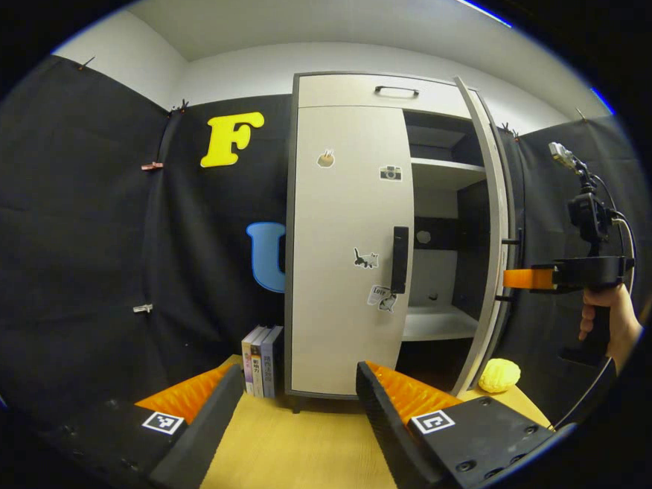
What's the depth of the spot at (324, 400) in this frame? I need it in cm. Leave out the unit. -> 62
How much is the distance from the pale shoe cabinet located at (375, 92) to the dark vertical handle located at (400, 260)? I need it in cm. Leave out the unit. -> 48
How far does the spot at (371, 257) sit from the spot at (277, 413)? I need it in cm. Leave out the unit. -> 60
